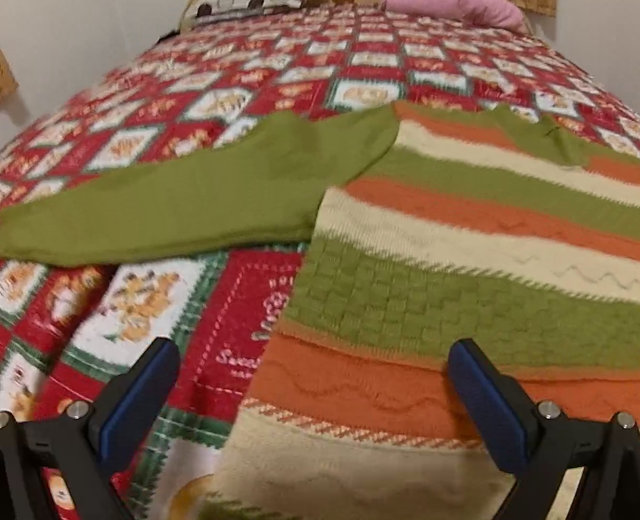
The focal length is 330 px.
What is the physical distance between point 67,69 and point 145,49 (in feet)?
1.78

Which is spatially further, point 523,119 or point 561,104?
point 561,104

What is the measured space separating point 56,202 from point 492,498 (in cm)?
39.3

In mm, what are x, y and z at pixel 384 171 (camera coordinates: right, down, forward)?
(47, -63, 223)

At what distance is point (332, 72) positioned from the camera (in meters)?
0.40

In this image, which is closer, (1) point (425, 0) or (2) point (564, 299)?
(2) point (564, 299)

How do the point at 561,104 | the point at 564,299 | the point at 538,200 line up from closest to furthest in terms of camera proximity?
1. the point at 564,299
2. the point at 538,200
3. the point at 561,104

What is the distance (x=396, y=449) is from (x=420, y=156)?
8.21 inches

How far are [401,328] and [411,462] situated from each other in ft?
0.19

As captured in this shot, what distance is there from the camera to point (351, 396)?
0.383 ft

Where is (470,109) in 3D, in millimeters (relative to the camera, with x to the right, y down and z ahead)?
(172, -169, 312)

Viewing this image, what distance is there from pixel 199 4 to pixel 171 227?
4.894 feet

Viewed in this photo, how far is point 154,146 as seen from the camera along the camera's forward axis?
29.7 centimetres

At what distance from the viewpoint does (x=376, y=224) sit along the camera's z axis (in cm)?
17.9

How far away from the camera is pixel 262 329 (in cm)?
14.7

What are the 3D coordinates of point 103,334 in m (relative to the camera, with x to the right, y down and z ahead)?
(-0.121, 0.043, 0.148)

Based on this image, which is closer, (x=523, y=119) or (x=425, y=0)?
(x=523, y=119)

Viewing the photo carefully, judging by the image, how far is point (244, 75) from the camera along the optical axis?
1.398 ft

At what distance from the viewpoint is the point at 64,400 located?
0.12m

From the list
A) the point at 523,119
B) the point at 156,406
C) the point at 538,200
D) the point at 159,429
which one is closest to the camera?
the point at 156,406

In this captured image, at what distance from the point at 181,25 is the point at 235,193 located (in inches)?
73.46

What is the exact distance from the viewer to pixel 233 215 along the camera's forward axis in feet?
0.66

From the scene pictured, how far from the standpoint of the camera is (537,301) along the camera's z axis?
0.463ft
